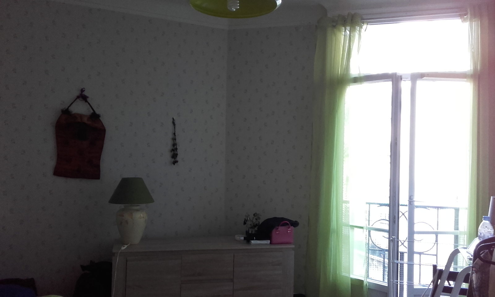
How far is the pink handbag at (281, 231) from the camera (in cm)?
339.5
